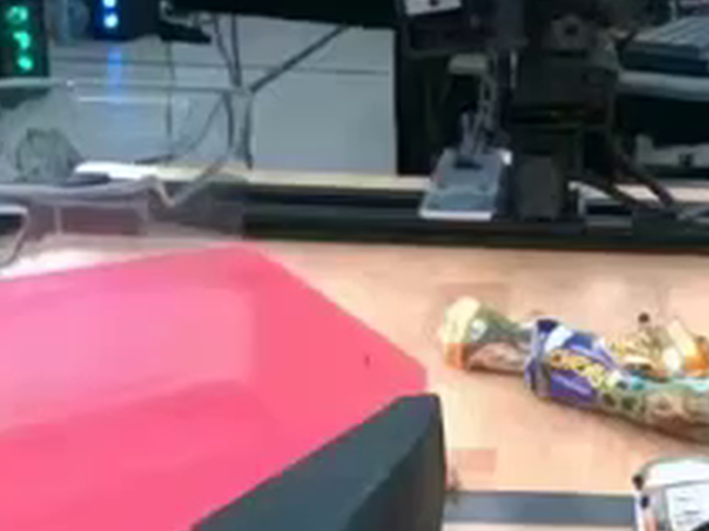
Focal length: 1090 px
What is the distance between the camera and the point at (31, 38)?
(A) 3031 millimeters (B) 1639 millimeters (C) 5606 millimeters
(C) 5606 millimeters
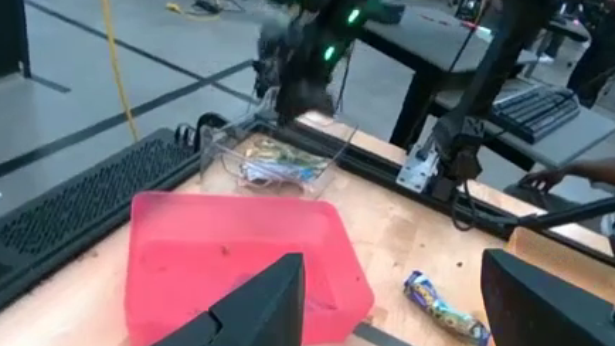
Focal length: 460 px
What is the distance between the camera and the point at (3, 51)?
(A) 2409 millimeters (B) 5134 millimeters (C) 1130 millimeters
(A) 2409 millimeters
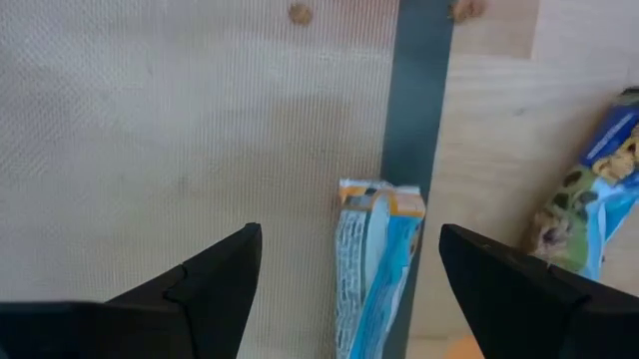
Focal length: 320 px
What is the distance between the camera and the point at (80, 114)?
(A) 391 millimeters (B) 89 millimeters (C) 146 millimeters (D) 239 millimeters
(C) 146 millimeters
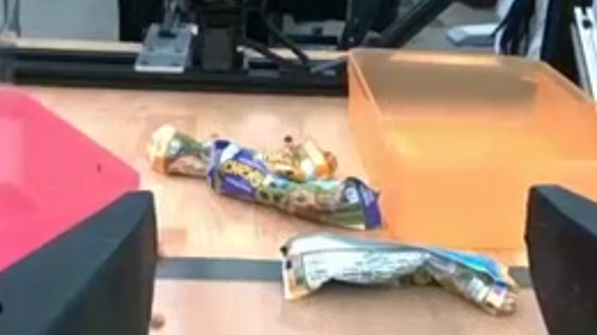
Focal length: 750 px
What is the distance between the camera and the point at (221, 58)?
(A) 772 millimeters (B) 1181 millimeters
(A) 772 millimeters
